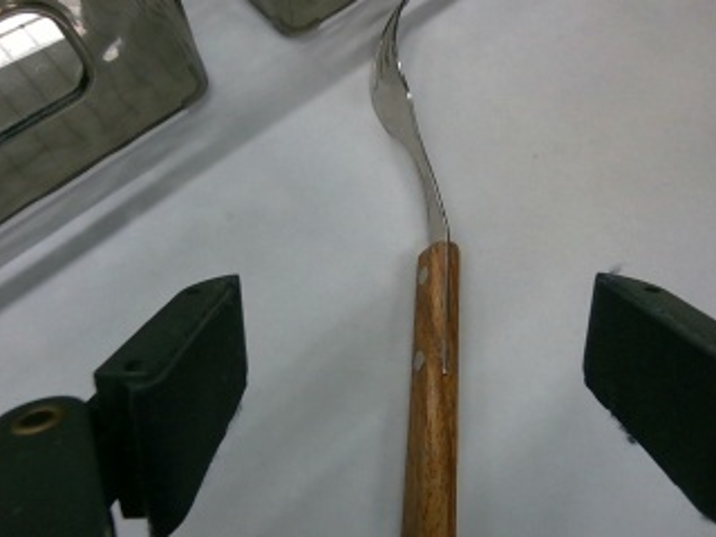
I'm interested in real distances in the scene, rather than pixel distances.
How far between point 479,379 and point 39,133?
15.0cm

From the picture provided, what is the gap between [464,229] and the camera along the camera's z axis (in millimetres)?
167

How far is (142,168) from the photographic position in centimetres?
17.1

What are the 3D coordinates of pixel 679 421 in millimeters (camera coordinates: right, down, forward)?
(49, 23, 71)

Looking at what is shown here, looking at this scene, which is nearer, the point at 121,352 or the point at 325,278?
the point at 121,352

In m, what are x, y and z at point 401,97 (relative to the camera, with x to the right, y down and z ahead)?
(0.017, -0.065, 0.184)

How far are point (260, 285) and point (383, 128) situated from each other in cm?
7.3

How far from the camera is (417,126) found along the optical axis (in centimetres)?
18.0

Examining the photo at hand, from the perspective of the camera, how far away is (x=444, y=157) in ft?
0.578

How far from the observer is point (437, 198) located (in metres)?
0.169

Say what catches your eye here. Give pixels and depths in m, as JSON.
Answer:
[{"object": "wooden-handled fork", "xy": [432, 336], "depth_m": 0.144}, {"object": "white table", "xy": [629, 135], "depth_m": 0.182}]

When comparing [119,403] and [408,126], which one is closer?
[119,403]

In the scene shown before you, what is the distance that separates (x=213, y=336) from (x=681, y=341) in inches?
2.86

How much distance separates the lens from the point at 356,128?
0.587 feet

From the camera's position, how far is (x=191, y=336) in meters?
0.075

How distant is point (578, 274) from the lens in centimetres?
16.3

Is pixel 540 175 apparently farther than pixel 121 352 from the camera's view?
Yes

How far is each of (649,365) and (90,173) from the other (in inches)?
6.87
